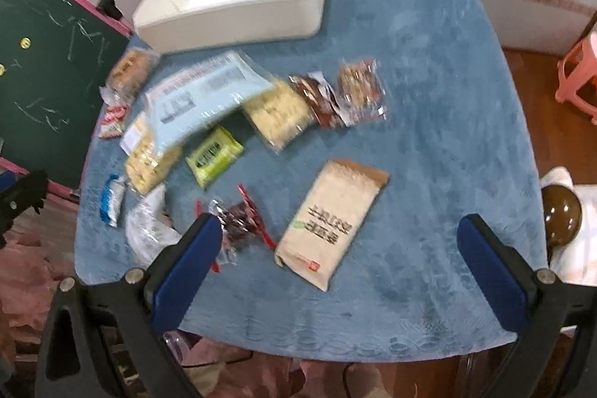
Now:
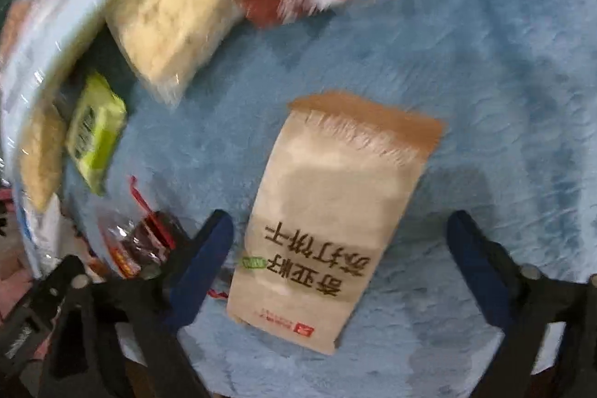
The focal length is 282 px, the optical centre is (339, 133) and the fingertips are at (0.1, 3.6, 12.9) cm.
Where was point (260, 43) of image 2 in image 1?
[318, 135]
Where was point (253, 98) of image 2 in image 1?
[310, 158]
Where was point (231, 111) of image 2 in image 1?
[299, 162]
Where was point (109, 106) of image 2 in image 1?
[232, 146]
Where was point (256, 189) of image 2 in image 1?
[306, 193]
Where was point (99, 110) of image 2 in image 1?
[225, 146]
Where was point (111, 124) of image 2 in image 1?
[229, 156]
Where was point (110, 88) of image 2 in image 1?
[232, 136]
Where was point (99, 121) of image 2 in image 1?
[223, 152]
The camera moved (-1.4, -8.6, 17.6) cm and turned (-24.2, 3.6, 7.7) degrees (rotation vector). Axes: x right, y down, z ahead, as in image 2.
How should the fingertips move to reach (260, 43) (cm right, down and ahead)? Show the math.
In image 1: (318, 135)
Lens distortion: too large to triangulate
Depth ≈ 13.8 cm
Right of the camera ≈ -4.1 cm
Down from the camera ≈ -4.7 cm
From the fingertips = (right, down, depth) - fingertips = (-4.1, -4.7, 13.8) - (0.1, 3.6, 12.9) = (-4.2, -8.3, 0.9) cm
Between the fingers? no
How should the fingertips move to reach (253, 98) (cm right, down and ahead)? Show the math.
In image 1: (310, 158)
Lens distortion: small
With the camera's turn undone = (310, 158) rotated by (24.2, -3.6, -7.7) degrees = (285, 41)
Shift in y = 41 - 98 = -57 px
Pixels from centre = 41 - 133 = -92 px
Depth = (focal length * move down - pixels from centre * move ahead) / shift = (282 * (-8.6) - (-92) * 17.6) / (-57) = (-2425.2 - (-1619.2)) / (-57) = -806 / (-57) = 14.1 cm
Right of the camera ≈ -4.5 cm
Down from the camera ≈ -1.8 cm
From the fingertips = (right, down, depth) - fingertips = (-4.5, -1.8, 14.1) - (0.1, 3.6, 12.9) = (-4.6, -5.4, 1.2) cm
Between the fingers? no
